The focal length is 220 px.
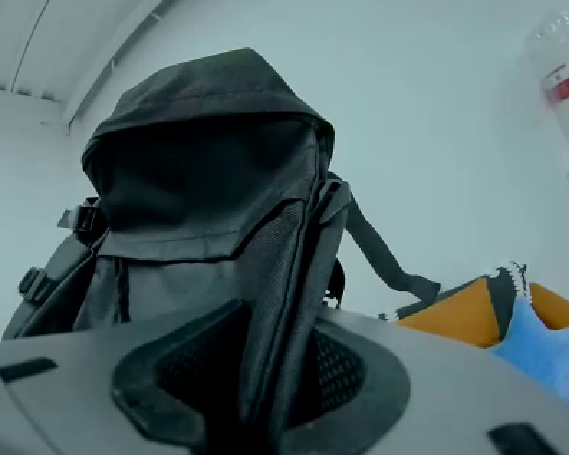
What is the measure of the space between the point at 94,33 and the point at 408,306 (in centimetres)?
248.8

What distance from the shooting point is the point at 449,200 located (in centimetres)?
64.4

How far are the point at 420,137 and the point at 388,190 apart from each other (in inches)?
8.49

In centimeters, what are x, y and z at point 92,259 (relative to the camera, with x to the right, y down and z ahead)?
(-19.4, 3.9, 17.5)

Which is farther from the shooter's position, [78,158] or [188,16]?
[78,158]

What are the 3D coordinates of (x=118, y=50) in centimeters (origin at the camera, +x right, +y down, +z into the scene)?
(-122.1, -128.3, 101.2)

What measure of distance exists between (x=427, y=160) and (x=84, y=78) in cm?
222.1

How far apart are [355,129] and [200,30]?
40.89 inches

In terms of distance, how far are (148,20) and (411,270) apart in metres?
2.091

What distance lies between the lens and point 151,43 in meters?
0.988

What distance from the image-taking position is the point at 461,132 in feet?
1.937

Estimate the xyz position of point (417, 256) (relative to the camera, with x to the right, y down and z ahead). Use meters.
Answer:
(0.463, 0.108, 0.707)

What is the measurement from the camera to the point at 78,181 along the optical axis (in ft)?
4.576

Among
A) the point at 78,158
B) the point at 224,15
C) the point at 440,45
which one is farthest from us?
the point at 78,158

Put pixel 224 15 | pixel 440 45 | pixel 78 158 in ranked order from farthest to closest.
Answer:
pixel 78 158 > pixel 224 15 > pixel 440 45

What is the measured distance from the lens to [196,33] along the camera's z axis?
866 millimetres

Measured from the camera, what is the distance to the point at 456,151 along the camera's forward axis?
0.609m

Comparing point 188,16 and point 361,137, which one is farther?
point 188,16

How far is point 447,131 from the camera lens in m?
0.608

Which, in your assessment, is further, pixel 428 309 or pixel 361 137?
pixel 361 137

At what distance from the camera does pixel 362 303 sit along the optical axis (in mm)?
794

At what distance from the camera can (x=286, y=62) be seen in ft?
2.456

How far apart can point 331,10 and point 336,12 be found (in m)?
0.028
